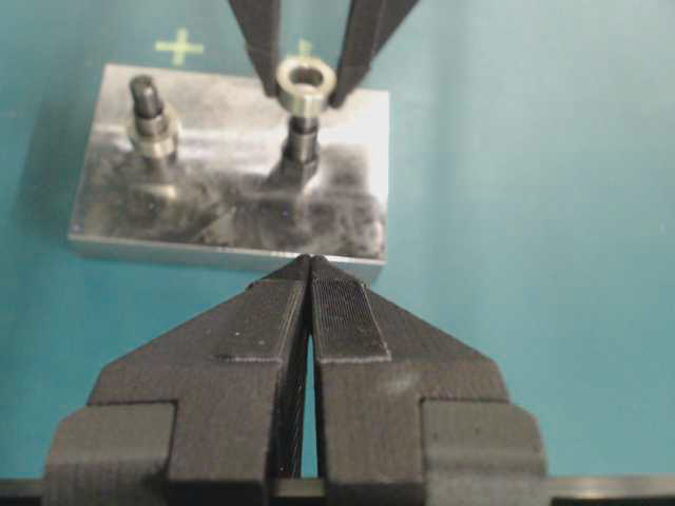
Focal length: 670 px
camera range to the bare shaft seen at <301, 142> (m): 0.304
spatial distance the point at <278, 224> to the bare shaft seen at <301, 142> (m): 0.043
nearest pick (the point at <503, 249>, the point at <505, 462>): point at <505, 462>
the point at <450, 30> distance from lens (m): 0.411
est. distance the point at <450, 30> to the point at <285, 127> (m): 0.138
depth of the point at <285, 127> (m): 0.346
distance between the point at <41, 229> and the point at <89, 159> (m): 0.044
